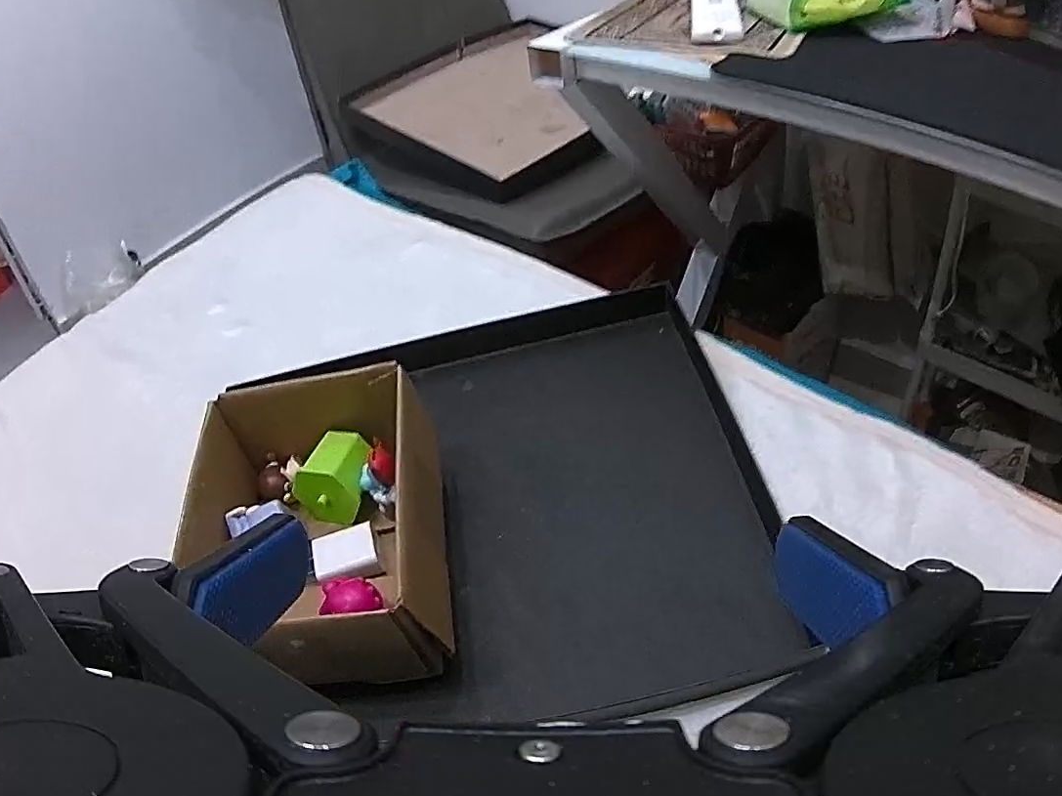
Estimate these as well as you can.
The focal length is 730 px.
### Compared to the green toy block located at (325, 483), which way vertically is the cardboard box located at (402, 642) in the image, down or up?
down

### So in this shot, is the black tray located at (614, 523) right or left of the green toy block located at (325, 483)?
right

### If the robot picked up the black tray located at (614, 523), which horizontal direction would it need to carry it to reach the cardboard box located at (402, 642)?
left

